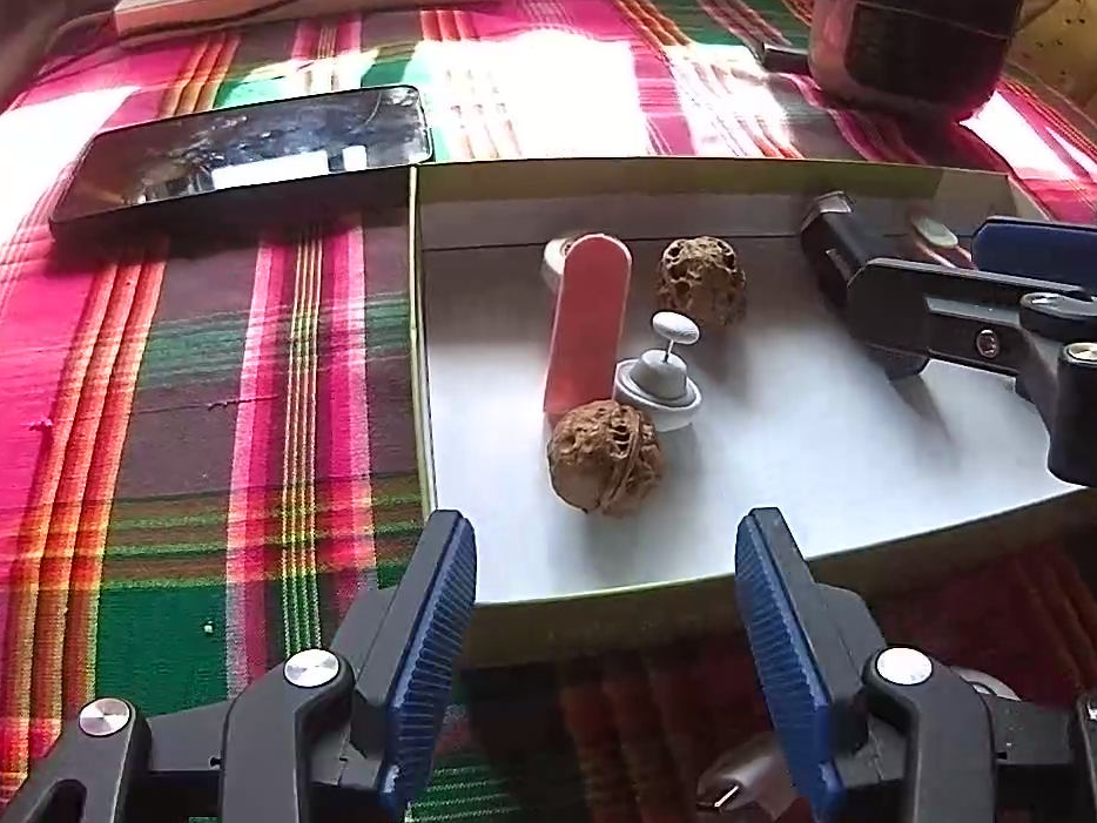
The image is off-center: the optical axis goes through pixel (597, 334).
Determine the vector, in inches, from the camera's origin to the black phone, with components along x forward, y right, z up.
(10.2, -4.3, 2.9)
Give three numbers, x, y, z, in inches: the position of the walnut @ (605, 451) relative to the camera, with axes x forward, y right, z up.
(6.4, 0.0, -1.0)
